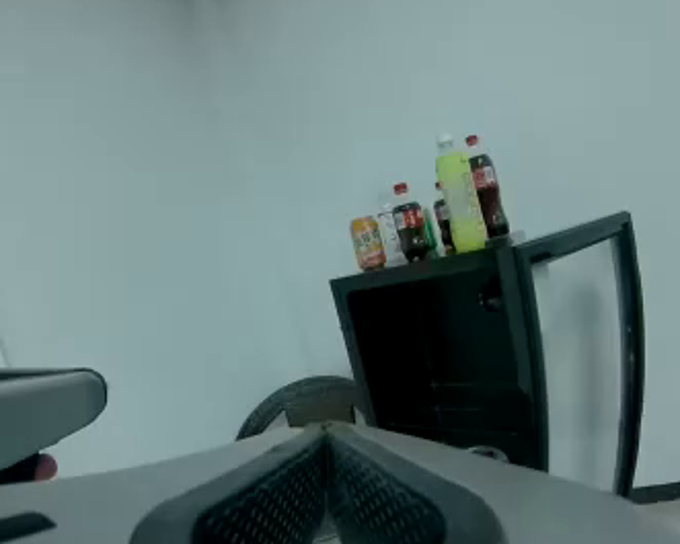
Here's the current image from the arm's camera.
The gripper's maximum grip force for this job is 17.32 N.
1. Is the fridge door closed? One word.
No
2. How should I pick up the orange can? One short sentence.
Grip it gently around its sides and lift it straight up, without knocking the bottles nearby.
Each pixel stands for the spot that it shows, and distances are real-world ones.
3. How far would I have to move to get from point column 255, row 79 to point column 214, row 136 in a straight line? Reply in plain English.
Close to 0.300 metres.
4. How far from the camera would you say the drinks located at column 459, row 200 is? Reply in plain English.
I'd estimate 0.550 metres.
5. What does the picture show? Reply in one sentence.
A tilted view from a gripper camera shows several bottles and a can on top of a small black fridge with its glass door open, against a pale wall.
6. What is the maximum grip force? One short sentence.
The maximum grip force is 17.32 N.
